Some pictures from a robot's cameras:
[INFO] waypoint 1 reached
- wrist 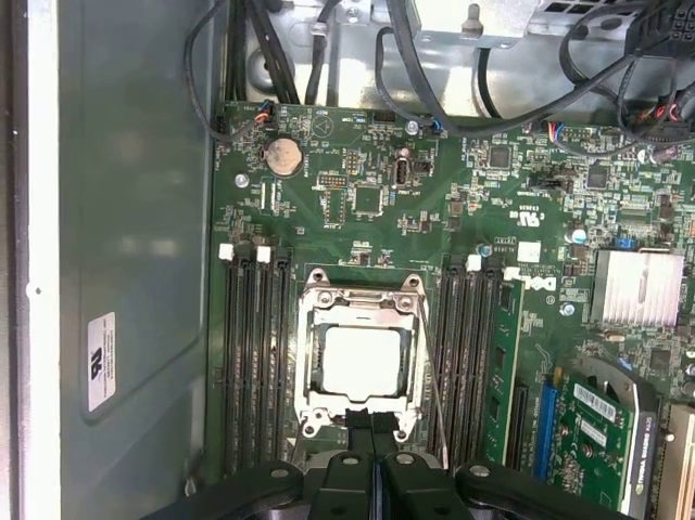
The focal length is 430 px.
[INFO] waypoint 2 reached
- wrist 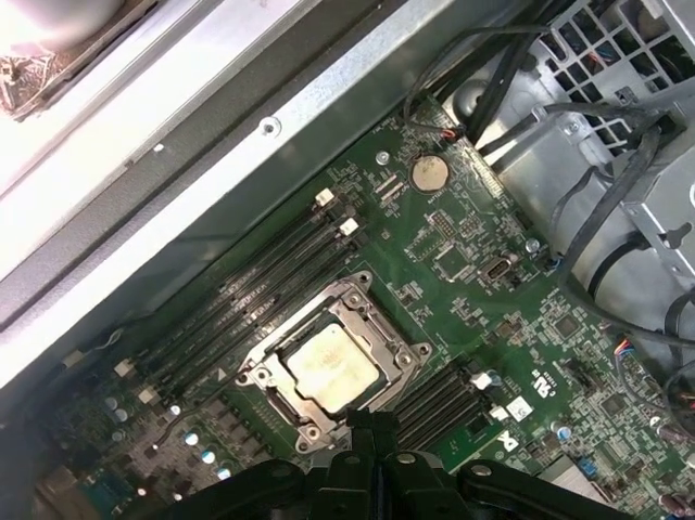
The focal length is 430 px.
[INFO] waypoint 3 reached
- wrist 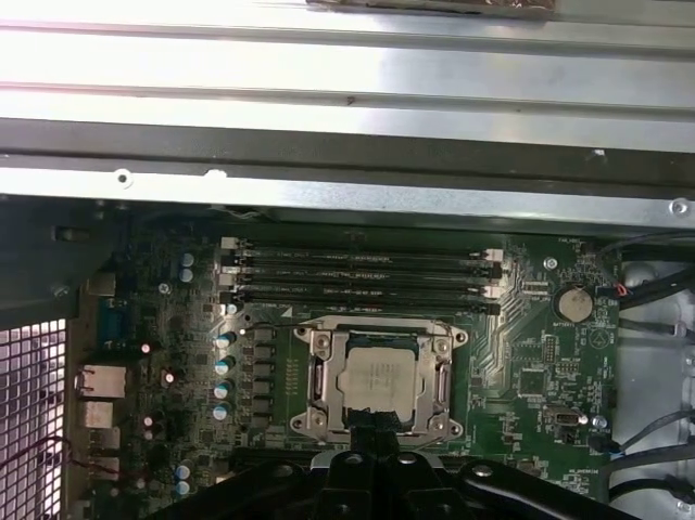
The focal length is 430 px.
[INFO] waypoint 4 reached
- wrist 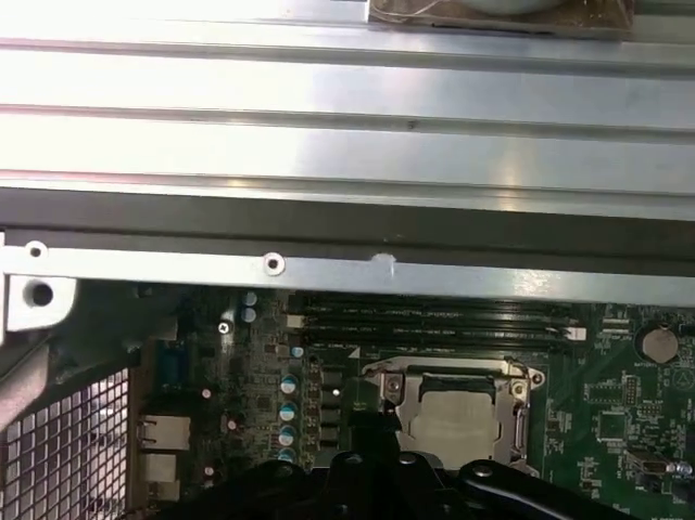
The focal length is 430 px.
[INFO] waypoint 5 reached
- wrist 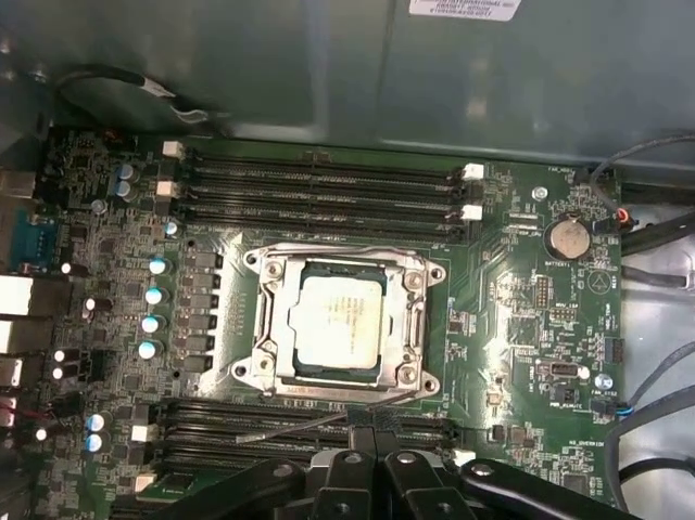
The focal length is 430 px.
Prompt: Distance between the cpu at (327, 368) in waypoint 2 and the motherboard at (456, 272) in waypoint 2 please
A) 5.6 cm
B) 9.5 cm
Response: B) 9.5 cm

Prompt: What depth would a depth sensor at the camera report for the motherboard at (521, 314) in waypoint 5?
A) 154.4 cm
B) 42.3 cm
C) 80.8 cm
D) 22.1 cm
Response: D) 22.1 cm

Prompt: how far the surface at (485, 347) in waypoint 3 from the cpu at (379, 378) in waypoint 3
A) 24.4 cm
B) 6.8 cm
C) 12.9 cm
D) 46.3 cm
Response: B) 6.8 cm

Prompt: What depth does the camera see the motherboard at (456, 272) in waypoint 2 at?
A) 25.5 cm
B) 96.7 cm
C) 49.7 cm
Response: A) 25.5 cm

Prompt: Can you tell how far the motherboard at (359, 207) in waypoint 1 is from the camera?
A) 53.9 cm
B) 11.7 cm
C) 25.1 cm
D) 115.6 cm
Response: C) 25.1 cm

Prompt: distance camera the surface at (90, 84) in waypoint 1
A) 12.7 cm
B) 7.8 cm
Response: A) 12.7 cm

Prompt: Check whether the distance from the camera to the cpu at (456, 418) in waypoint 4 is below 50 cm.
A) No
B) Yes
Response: B) Yes

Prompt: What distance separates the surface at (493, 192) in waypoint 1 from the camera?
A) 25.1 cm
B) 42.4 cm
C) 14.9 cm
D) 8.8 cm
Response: A) 25.1 cm

